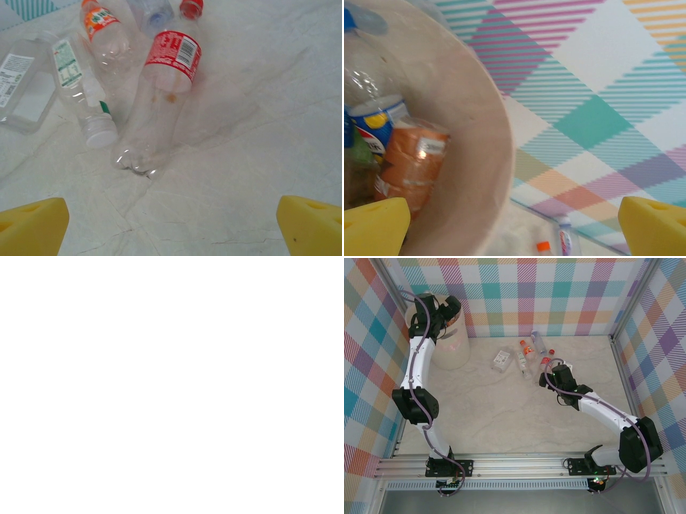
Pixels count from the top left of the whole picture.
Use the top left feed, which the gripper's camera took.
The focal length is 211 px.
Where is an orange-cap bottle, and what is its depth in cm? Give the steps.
Pixel: (104, 26)
Edge pixels: (90, 41), (126, 28)
Size in pixels = √((126 - 90)² + (41 - 28)²) = 38 px
Physical size ≈ 5.4 cm
Distance = focal length · physical size / size in pixels = 211 · 5.4 / 38 = 30.0 cm
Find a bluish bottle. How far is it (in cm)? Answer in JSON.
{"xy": [152, 10], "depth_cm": 28.2}
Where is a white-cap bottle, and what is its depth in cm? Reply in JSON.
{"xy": [80, 91], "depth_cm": 25.8}
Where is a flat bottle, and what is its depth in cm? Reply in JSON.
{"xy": [21, 91], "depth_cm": 29.6}
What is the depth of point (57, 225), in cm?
8.5
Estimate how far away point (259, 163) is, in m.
0.222
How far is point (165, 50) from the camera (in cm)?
23.0
